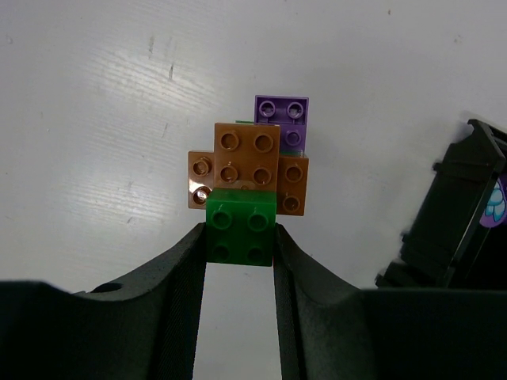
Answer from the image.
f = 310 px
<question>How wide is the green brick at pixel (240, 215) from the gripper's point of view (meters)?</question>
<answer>0.030</answer>
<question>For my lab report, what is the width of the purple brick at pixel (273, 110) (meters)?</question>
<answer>0.016</answer>
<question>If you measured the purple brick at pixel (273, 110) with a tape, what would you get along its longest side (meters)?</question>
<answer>0.030</answer>
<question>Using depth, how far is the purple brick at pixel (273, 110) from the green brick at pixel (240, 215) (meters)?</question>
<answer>0.071</answer>
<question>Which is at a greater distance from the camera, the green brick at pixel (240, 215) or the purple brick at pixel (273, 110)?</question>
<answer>purple brick</answer>
